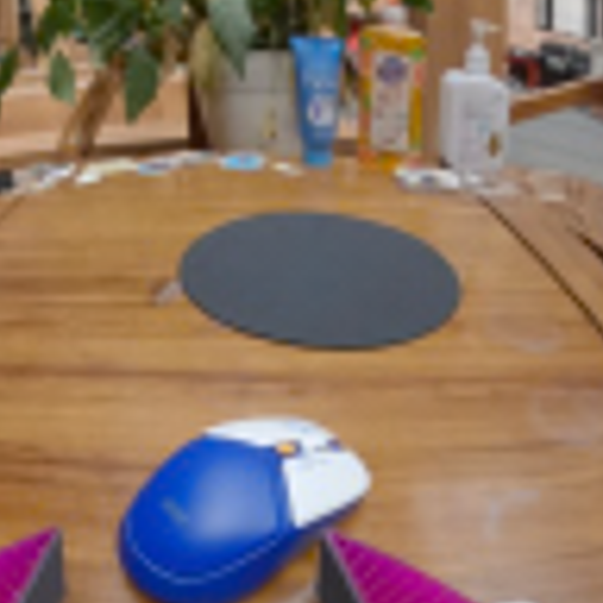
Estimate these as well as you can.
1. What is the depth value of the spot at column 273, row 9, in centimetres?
about 95.9 cm
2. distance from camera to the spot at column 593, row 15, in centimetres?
about 553.2 cm
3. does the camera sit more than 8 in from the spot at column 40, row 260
yes
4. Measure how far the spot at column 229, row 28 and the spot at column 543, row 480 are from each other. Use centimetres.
about 80.0 cm
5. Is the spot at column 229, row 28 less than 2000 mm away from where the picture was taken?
yes
